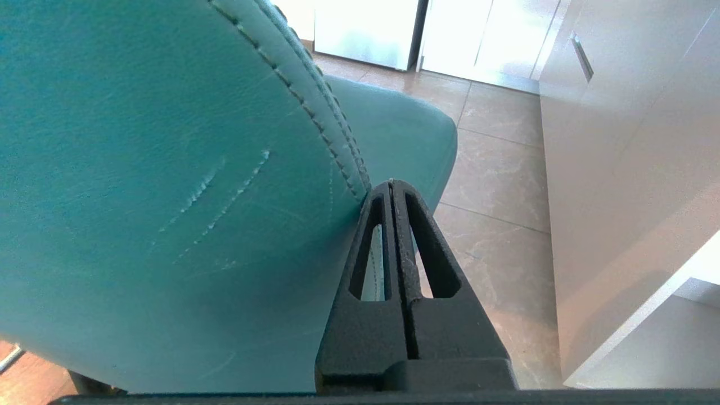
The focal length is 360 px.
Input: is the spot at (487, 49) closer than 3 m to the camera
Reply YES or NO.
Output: YES
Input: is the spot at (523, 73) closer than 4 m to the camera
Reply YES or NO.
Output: YES
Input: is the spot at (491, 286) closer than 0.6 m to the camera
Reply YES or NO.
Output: NO
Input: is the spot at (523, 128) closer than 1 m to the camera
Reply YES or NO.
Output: NO
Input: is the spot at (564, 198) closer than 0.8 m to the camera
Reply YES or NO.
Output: NO
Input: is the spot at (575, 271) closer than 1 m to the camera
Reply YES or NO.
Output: YES
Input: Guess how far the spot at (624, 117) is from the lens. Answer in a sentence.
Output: Its depth is about 0.741 m.
